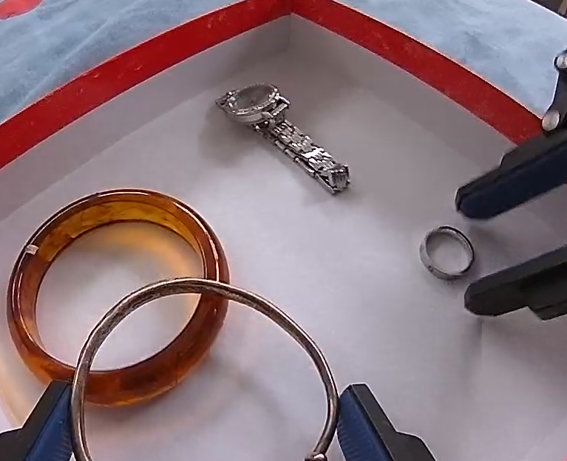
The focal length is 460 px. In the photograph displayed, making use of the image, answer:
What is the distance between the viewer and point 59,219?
5.74 inches

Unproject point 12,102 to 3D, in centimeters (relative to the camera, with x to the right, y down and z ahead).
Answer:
(-13.5, -6.9, 19.7)

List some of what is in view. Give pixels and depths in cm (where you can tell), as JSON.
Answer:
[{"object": "silver watch", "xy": [284, 136], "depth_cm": 18.4}, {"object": "red-rimmed box", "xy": [117, 78], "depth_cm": 16.6}, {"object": "small silver ring", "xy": [446, 252]}, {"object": "amber bangle", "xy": [117, 226]}, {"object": "thin silver bangle", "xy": [198, 300]}]

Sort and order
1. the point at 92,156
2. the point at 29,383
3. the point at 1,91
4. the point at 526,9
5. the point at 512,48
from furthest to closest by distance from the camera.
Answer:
the point at 526,9, the point at 512,48, the point at 1,91, the point at 92,156, the point at 29,383

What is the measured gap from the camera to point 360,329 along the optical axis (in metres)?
0.141

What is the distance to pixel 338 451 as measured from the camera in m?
0.118

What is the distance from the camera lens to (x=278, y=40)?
211mm

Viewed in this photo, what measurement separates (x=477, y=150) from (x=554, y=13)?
0.251 metres

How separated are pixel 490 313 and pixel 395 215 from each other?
51mm

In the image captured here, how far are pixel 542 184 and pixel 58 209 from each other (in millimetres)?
178

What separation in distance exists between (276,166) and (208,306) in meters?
0.071

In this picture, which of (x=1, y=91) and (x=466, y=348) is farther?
(x=1, y=91)

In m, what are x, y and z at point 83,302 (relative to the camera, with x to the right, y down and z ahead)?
(-0.066, 0.023, 0.139)

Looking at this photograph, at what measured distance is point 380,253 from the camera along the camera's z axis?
0.516 feet

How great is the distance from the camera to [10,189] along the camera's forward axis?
0.152 m

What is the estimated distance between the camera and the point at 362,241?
0.160 meters

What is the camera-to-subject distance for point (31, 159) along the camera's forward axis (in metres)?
0.155

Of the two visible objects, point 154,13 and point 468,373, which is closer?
point 468,373
